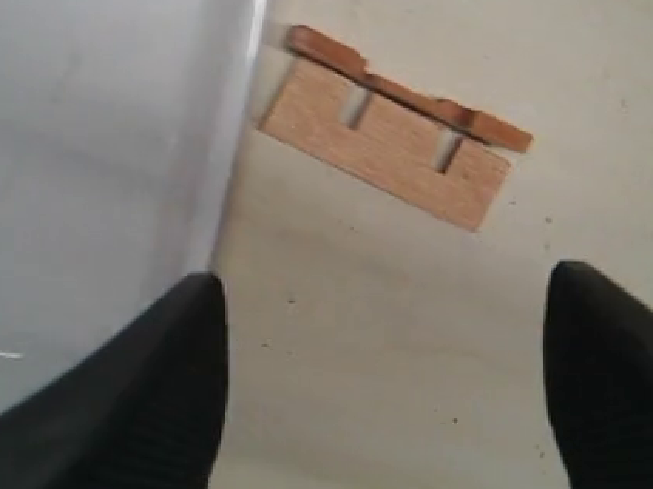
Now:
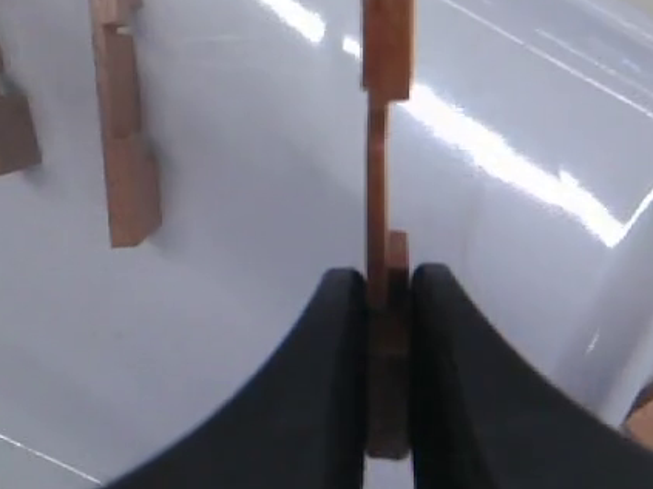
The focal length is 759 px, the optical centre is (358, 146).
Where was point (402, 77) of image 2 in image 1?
moved
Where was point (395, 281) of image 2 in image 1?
moved
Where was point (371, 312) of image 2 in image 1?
on the gripper
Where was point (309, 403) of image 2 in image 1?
on the gripper
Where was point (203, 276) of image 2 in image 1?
out of view
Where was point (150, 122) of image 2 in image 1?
out of view
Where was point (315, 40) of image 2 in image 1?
out of view
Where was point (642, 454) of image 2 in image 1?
on the gripper
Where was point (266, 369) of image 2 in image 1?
on the gripper
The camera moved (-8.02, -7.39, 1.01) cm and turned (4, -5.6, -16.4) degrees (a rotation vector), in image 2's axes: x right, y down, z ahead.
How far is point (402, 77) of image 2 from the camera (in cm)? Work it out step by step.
In image 1: it moved, so can't triangulate
Depth by eye ≈ 9.8 cm
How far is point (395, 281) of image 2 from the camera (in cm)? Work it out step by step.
In image 1: it moved, so can't triangulate
Depth by eye ≈ 11.2 cm
